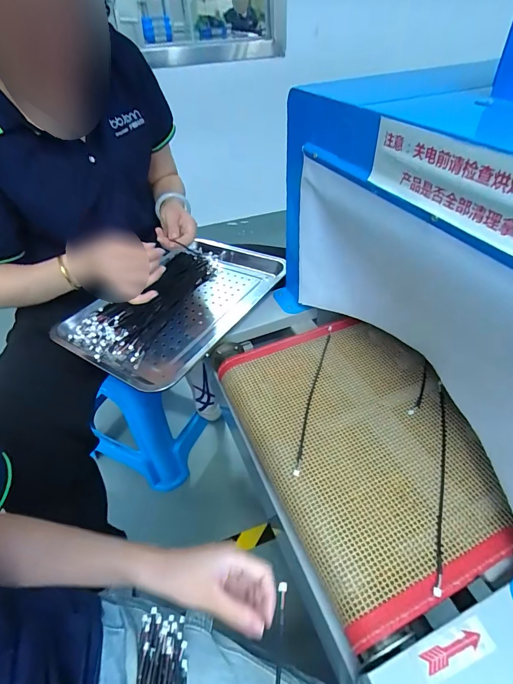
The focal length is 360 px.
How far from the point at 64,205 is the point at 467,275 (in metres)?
0.67

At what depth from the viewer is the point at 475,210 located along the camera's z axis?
288 millimetres

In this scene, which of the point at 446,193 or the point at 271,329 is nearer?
the point at 446,193

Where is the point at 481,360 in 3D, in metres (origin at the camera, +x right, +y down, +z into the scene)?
(0.244, 0.020, 0.389)

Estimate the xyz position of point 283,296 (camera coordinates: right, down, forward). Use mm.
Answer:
(51, -87, 682)

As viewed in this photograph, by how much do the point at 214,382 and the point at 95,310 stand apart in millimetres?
416

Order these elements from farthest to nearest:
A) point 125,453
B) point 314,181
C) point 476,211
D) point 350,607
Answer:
1. point 125,453
2. point 314,181
3. point 350,607
4. point 476,211

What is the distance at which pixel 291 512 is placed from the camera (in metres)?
0.43

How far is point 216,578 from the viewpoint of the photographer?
333 mm

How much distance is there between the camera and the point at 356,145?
0.48 meters

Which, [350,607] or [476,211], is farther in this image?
[350,607]

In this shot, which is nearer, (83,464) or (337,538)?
(337,538)

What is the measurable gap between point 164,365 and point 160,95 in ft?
2.04

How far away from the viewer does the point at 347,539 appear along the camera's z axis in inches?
15.41

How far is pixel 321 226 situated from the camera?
20.21 inches

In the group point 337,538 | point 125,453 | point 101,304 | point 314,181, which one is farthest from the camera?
point 125,453

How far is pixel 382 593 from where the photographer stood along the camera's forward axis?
355 millimetres

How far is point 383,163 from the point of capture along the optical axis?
37.5 centimetres

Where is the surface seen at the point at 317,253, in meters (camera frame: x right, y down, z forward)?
(0.093, -0.136, 0.550)

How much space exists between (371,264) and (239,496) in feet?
2.70

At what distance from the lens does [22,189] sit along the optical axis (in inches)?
24.11

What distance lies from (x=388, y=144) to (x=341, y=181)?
8.8 centimetres

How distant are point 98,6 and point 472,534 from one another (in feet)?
2.69
